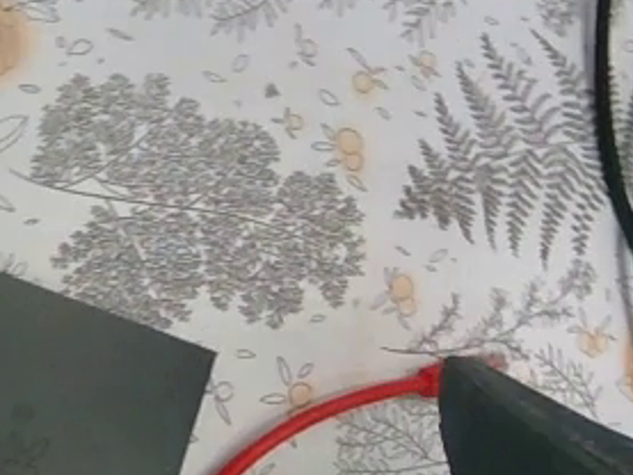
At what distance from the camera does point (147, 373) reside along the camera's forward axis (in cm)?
26.4

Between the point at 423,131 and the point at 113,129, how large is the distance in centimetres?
13.1

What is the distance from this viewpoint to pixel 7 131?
0.27m

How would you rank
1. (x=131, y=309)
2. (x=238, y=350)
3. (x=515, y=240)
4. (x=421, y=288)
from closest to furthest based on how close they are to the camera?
(x=131, y=309) < (x=238, y=350) < (x=421, y=288) < (x=515, y=240)

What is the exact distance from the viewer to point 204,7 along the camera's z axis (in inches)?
12.22

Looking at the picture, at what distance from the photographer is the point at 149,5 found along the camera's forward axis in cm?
29.8

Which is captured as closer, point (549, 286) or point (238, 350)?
point (238, 350)

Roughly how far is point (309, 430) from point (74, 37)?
0.525 ft

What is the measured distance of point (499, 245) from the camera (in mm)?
384

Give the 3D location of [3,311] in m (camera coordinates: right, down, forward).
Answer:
(-0.087, 0.021, 0.240)

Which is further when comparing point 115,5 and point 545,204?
point 545,204

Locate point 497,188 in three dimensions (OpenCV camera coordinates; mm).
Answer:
(73, -20, 386)

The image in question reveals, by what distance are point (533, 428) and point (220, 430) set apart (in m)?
0.20

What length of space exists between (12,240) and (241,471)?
0.354ft

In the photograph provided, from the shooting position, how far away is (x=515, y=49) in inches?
15.57

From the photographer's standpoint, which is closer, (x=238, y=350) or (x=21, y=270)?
(x=21, y=270)

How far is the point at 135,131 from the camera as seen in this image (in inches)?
11.54

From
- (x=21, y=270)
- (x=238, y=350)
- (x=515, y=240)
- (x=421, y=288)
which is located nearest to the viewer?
(x=21, y=270)

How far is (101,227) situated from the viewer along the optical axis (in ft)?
0.93

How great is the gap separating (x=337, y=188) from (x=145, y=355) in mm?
109

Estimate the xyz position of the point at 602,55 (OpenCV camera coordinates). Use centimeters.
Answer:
(12.3, -7.9, 41.4)

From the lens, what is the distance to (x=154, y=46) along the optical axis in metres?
0.30

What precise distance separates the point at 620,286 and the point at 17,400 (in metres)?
0.29
